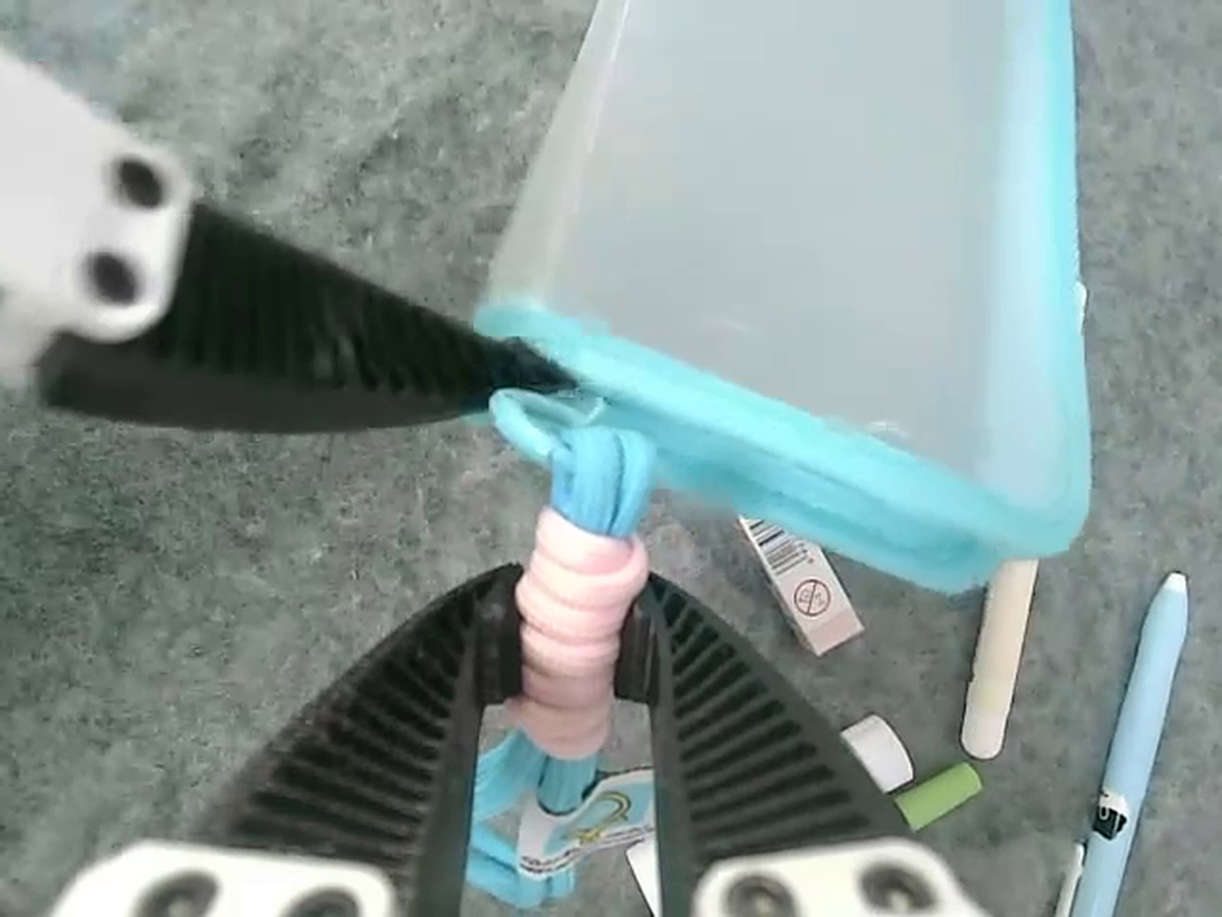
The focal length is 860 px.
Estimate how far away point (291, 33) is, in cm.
23.4
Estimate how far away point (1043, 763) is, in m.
0.262
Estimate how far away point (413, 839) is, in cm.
8.2
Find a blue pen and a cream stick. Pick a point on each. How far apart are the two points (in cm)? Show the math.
Blue pen: at (1138, 707), depth ~ 26.3 cm
Cream stick: at (1001, 660), depth ~ 25.7 cm
Difference in the image plane ~ 4.7 cm
Depth difference = 26.3 - 25.7 = 0.6 cm
Distance = sqrt(difference in the image plane**2 + depth difference**2) = sqrt(4.7**2 + 0.6**2) = 4.7 cm
